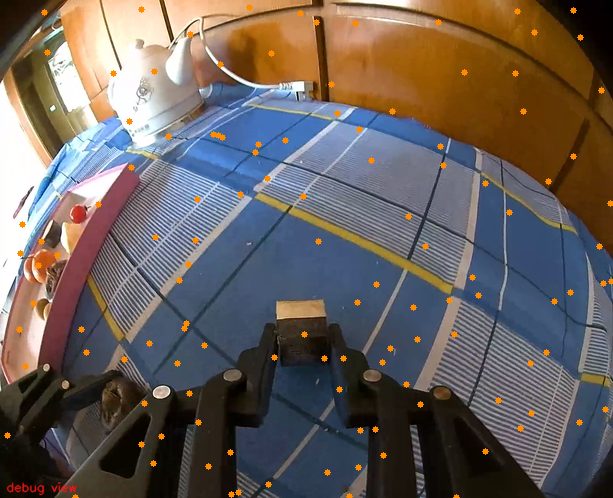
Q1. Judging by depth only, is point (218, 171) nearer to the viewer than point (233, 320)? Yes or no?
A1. no

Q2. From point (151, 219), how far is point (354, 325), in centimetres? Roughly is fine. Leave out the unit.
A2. 20

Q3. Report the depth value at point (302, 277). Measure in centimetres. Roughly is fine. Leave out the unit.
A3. 15

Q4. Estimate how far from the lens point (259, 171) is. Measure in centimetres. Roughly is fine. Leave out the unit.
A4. 20

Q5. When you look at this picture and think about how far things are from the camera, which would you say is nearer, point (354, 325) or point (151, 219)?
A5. point (354, 325)

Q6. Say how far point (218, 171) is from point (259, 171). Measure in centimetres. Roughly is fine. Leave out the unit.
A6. 4

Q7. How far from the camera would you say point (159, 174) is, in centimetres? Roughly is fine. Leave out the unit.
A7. 22

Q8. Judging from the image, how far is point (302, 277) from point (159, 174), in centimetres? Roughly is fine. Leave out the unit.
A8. 21

